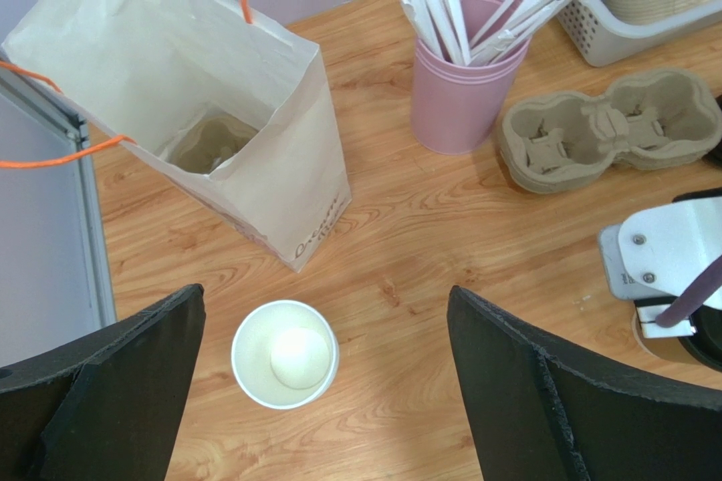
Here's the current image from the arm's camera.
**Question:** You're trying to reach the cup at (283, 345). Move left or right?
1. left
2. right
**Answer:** 1. left

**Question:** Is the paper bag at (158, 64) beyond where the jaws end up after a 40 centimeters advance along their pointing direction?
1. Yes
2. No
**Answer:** 2. No

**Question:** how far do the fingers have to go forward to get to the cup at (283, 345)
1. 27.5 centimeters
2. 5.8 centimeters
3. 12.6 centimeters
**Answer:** 3. 12.6 centimeters

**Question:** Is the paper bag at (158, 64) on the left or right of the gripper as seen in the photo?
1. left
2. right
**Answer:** 1. left

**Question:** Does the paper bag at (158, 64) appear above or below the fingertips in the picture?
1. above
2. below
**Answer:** 1. above

